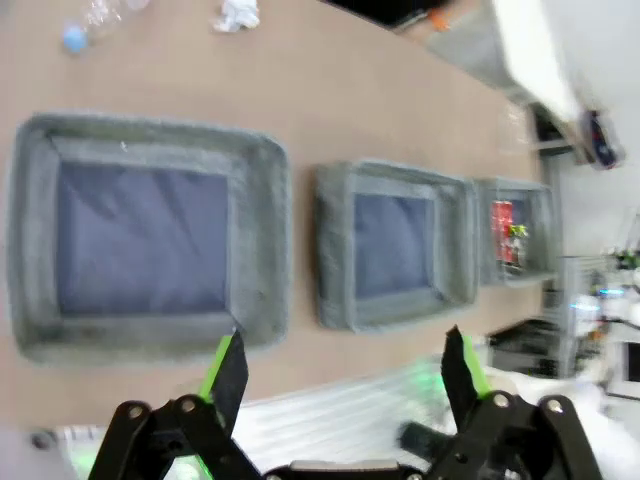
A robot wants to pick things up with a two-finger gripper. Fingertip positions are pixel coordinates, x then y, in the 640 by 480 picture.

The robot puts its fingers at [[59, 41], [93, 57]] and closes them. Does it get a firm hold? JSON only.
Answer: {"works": true}

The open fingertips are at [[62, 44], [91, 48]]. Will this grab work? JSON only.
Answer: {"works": true}

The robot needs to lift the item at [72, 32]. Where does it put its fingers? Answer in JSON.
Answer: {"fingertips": [[61, 63], [88, 36]]}

